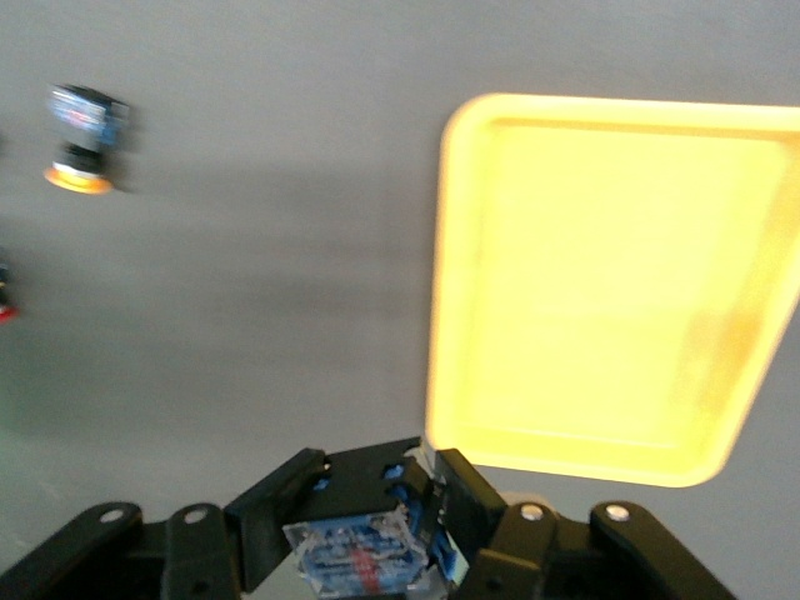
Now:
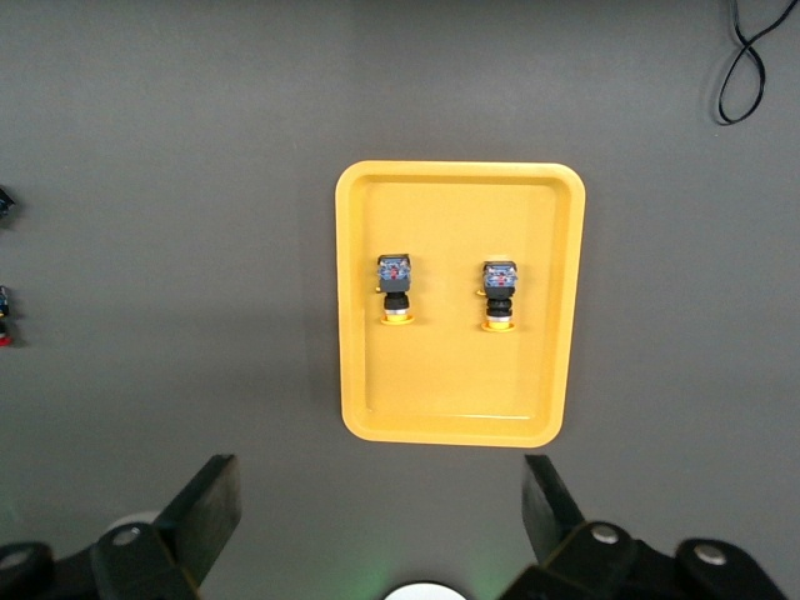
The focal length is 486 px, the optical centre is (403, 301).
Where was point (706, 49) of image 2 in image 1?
out of view
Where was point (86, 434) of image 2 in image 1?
[117, 418]
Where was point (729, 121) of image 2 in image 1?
out of view
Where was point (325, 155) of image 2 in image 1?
[430, 79]
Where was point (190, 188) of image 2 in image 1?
[227, 123]
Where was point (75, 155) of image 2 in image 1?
[60, 68]
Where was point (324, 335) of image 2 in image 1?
[410, 331]
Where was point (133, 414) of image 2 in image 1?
[168, 402]
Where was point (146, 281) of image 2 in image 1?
[174, 250]
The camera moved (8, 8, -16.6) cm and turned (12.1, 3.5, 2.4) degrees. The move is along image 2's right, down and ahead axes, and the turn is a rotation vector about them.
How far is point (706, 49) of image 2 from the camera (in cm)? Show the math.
In image 1: out of view, so can't triangulate
Depth by eye ≈ 48.8 cm
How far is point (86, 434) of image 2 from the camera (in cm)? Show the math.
In image 1: (117, 418)
Lens distortion: small
Corrected for the turn = (117, 418) rotated by (-12.1, -3.5, -2.4) degrees = (57, 556)
Shift in y = 556 - 434 = 122 px
Pixels from centre = 556 - 301 = 255 px
Depth = (focal length · move down - pixels from centre · move ahead) / shift = (486 · 8 - 255 · (-16.6)) / 122 = (3888 - (-4233)) / 122 = 8121 / 122 = 66.6 cm
